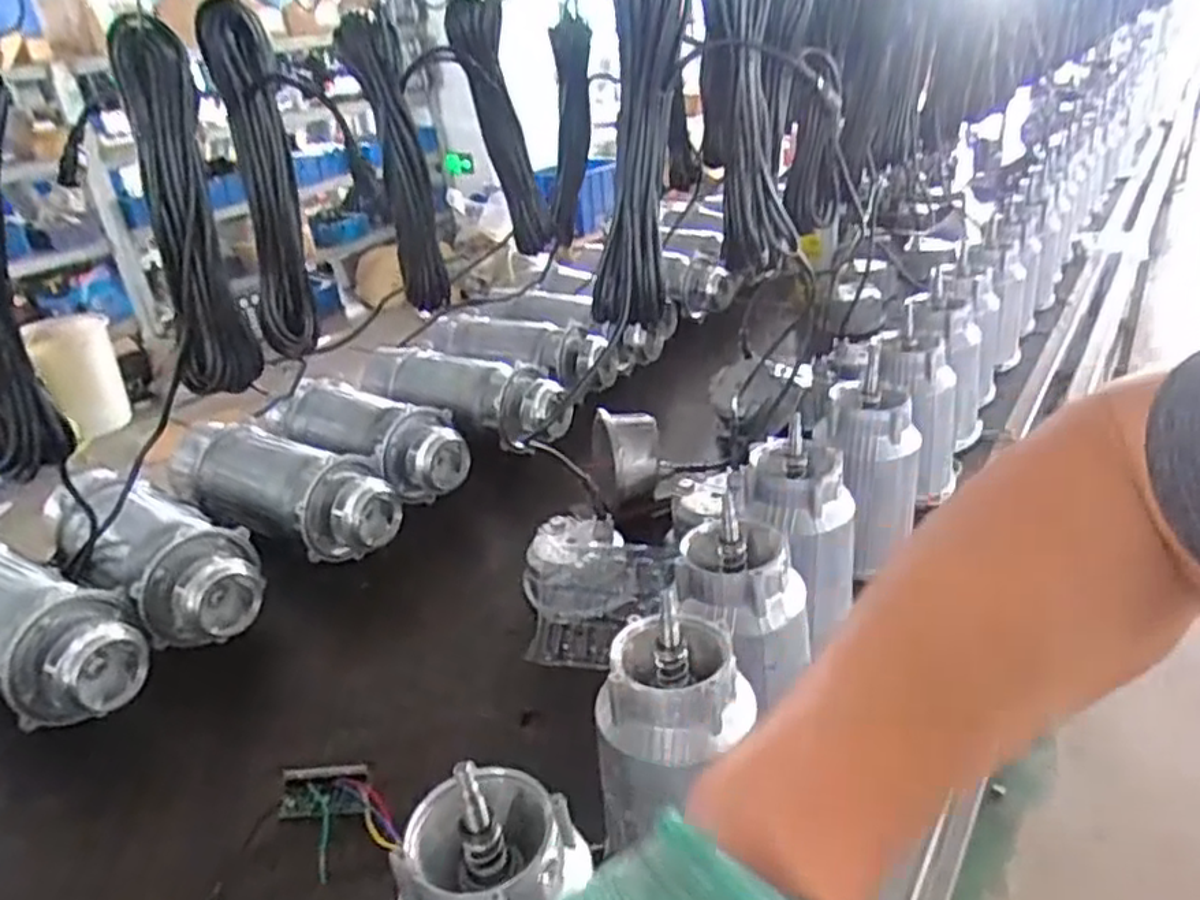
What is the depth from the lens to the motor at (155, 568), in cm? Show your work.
Edges: (76, 473), (245, 632)
Real size parallel to the image plane ≈ 29.1 cm
Apparent size = √((245 - 76)² + (632 - 473)²) = 232 px
Focal length ≈ 850 px
Depth = focal length · real size / apparent size = 850 · 29.1 / 232 = 106.6 cm
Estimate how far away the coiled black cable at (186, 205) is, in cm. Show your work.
Edges: (143, 12), (227, 392)
Real size parallel to the image plane ≈ 39.6 cm
Apparent size = √((227 - 143)² + (392 - 12)²) = 389 px
Depth = focal length · real size / apparent size = 850 · 39.6 / 389 = 86.5 cm
